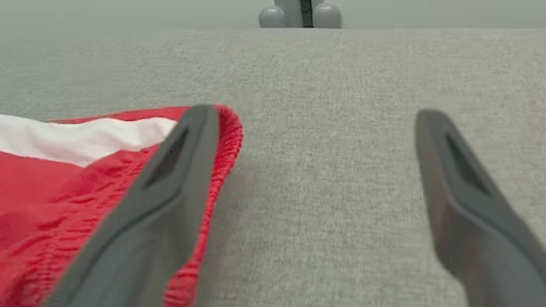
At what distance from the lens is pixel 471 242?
0.075 metres

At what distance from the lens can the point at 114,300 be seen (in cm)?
7.2

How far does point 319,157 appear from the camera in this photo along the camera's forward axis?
270 millimetres

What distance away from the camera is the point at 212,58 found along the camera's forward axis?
378 mm

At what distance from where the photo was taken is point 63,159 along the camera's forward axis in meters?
0.289

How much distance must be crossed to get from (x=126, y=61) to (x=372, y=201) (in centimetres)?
23.8

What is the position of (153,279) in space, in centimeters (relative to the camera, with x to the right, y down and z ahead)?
(-1.7, 1.8, 7.9)

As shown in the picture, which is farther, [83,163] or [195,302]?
[83,163]

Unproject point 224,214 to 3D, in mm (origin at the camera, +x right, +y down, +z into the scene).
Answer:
(-23, 28, 250)

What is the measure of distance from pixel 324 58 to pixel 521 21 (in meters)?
0.422

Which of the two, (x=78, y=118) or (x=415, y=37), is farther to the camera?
(x=415, y=37)

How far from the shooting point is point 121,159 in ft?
0.880

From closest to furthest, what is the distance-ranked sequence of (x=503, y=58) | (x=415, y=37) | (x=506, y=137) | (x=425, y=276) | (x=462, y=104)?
(x=425, y=276) < (x=506, y=137) < (x=462, y=104) < (x=503, y=58) < (x=415, y=37)

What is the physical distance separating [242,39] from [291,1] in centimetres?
31.9

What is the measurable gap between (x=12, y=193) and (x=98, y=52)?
0.174 meters

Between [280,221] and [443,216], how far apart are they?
16.1 centimetres

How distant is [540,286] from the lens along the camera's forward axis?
0.217ft

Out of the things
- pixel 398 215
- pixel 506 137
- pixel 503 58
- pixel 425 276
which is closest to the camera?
pixel 425 276

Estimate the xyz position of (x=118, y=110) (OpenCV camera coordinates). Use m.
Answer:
(-0.098, -0.029, 0.332)

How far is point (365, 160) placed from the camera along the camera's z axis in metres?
0.264

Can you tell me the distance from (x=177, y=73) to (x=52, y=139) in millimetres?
101

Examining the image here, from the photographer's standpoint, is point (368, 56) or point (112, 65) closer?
point (368, 56)

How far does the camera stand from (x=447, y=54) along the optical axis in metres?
0.343
